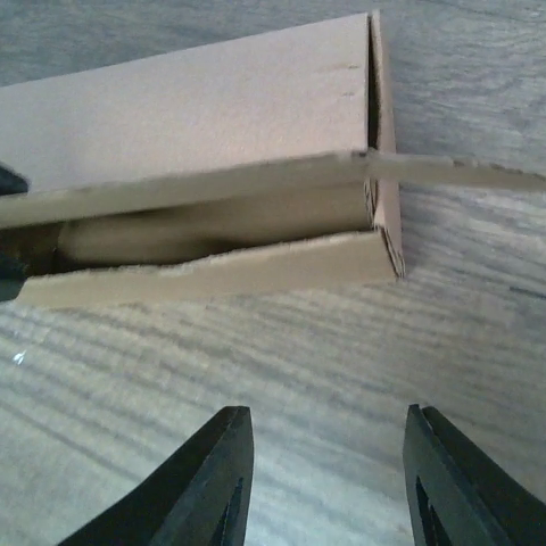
1. How much farther forward along the gripper's pointing direction is the box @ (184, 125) than the fingertips (inches)? Leave out the unit.
3.2
2. I need to line up with the box. How far sideways (inches)? Leave out the unit. Positive means right.
-1.9
3. To aim straight at the box, how far up or down in the end effector's frame should the gripper travel (inches)? Leave out the unit. Count down as positive.
-2.1
